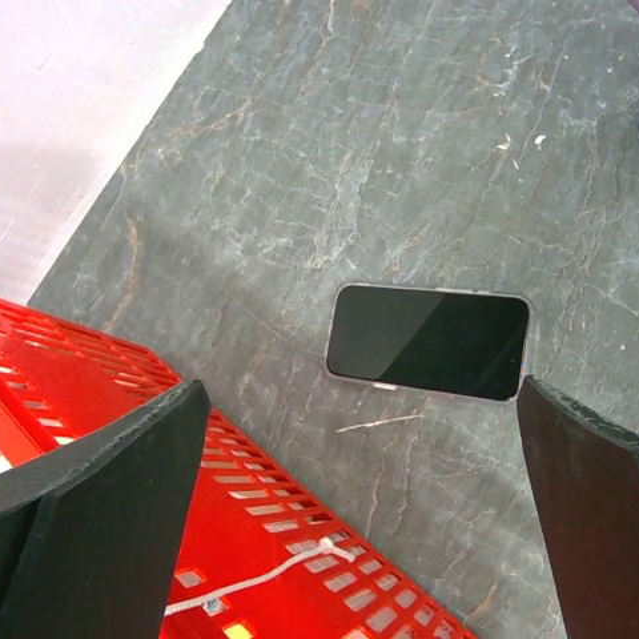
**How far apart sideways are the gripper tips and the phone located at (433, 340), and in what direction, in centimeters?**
4.7 cm right, approximately.

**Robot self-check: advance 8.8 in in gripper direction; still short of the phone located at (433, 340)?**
no

